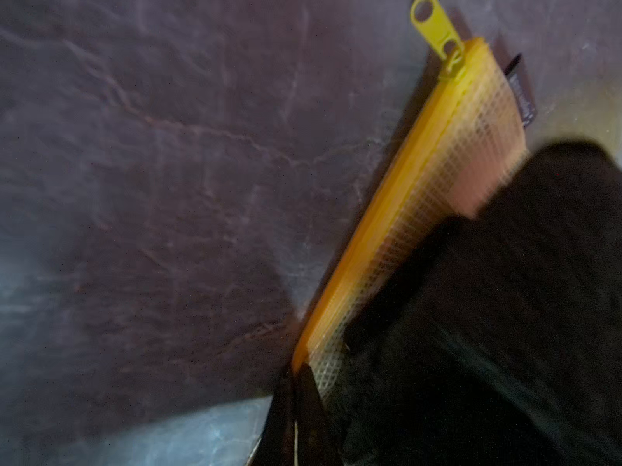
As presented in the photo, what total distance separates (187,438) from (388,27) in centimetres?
12.6

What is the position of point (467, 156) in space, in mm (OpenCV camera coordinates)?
(59, -27, 103)

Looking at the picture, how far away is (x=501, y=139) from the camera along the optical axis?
4.43 inches

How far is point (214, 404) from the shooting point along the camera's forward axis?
8.2 centimetres

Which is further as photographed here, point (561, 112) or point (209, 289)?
point (561, 112)

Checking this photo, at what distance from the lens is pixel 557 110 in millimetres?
131

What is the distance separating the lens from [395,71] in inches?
2.93

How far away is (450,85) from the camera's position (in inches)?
3.31

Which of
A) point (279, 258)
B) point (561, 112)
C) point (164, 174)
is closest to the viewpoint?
point (164, 174)

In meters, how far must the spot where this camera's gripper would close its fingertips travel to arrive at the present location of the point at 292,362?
0.007

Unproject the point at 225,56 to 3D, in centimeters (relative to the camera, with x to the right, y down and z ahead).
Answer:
(-1.7, -3.3, 5.1)

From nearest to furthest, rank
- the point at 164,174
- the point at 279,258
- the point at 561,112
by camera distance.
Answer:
1. the point at 164,174
2. the point at 279,258
3. the point at 561,112

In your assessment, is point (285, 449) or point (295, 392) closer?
point (285, 449)

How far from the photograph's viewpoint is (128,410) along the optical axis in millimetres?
67

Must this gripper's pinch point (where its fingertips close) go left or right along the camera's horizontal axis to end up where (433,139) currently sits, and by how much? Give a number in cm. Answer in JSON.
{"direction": "right", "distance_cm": 4.5}

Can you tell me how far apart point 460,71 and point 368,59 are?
0.035 meters

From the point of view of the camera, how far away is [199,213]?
59mm

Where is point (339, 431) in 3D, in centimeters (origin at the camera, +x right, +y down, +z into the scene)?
(1.2, 8.0, 11.4)

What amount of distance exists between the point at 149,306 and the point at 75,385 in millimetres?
23

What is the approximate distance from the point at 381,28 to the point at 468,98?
0.040 m

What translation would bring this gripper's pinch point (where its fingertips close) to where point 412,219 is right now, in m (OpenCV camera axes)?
(0.043, -0.054, 0.003)

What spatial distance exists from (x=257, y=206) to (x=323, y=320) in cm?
4.6

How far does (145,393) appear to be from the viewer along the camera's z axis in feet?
0.222

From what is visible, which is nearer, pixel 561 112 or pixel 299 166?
pixel 299 166

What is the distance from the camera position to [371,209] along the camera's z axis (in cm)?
8.8

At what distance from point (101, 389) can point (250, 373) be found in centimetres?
4.0

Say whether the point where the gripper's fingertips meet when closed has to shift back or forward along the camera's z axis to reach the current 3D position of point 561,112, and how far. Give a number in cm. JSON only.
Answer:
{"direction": "forward", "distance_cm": 3.9}
